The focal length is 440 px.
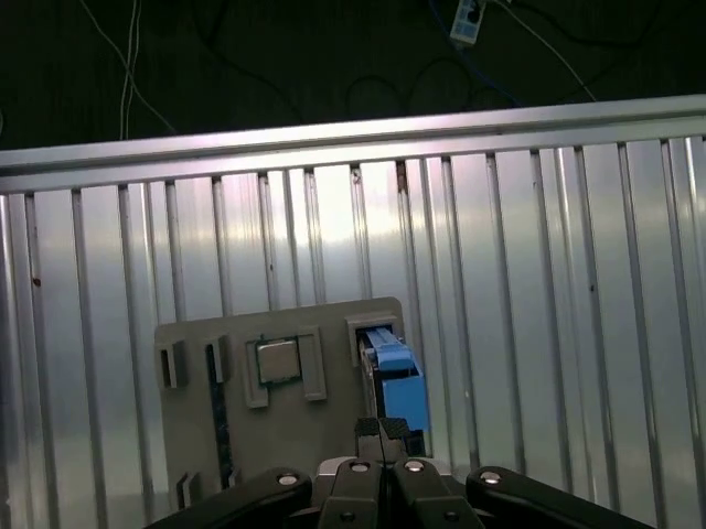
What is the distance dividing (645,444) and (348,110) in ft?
3.47

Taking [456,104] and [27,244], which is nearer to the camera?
[27,244]

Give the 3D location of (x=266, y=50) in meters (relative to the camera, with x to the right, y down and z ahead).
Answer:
(-0.234, -0.612, 1.212)

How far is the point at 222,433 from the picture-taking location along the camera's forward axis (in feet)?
1.14

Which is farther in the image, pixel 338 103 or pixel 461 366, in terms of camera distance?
pixel 338 103

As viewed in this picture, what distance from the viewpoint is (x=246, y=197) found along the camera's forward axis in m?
0.38

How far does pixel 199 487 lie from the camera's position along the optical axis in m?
0.36

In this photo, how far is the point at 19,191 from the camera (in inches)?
14.60

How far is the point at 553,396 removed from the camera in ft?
1.25

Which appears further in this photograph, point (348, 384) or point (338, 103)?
point (338, 103)

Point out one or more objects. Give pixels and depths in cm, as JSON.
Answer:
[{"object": "holder", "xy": [281, 435], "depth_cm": 36.3}, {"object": "chip", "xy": [276, 362], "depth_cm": 35.5}, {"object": "disk", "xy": [396, 370], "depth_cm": 21.7}]

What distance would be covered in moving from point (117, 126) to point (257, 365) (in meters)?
1.12

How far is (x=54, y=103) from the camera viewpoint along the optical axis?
1195 mm

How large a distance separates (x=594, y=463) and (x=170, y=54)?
4.385 feet

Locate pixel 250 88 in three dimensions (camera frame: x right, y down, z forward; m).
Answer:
(-0.276, -0.502, 1.209)

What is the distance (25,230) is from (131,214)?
0.302 feet

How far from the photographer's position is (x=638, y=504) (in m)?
0.38

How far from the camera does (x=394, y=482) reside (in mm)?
112
